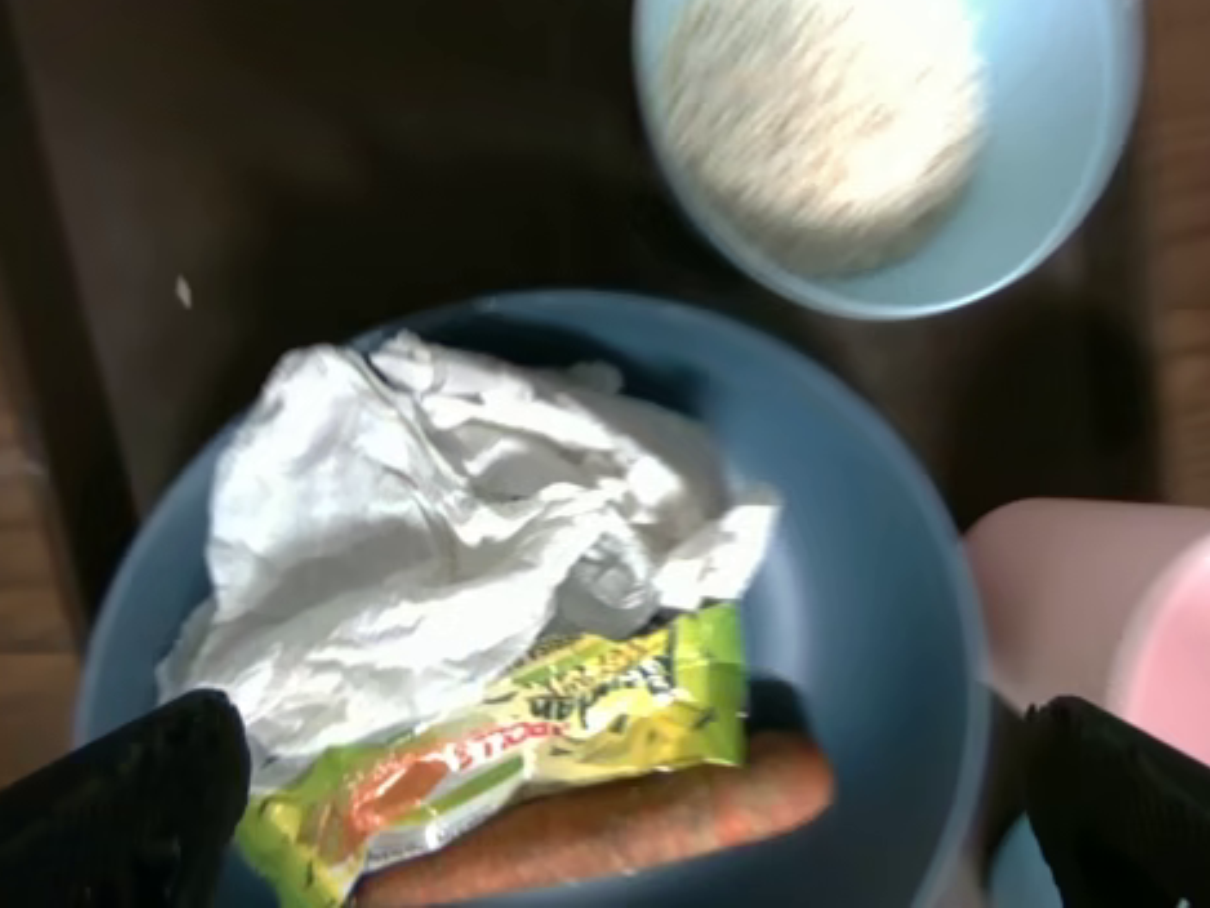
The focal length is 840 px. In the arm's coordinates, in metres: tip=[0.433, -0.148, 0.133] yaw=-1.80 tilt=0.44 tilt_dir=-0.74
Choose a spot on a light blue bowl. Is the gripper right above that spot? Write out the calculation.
Light blue bowl: at (1059, 27)
Where the gripper would land: (544, 582)
Error right in the picture ≈ 0.125 m
Error up in the picture ≈ 0.127 m
Picture right, in the arm's axes = (cos(yaw), sin(yaw)) = (cos(-1.80), sin(-1.80)) = (-0.227, -0.974)
Picture up, in the arm's axes = (-sin(yaw), cos(yaw)) = (0.974, -0.227)
Move = error right · picture right + error up · picture up = 0.125 · (-0.227, -0.974) + 0.127 · (0.974, -0.227) = (0.095, -0.151) m
Goal = tip + move = (0.433, -0.148) + (0.095, -0.151) = (0.528, -0.299) m
Distance to move = √(0.095² + (-0.151)²) = 0.178 m
Lined up (within 0.02 m)? 0.178 ≥ 0.02, so no
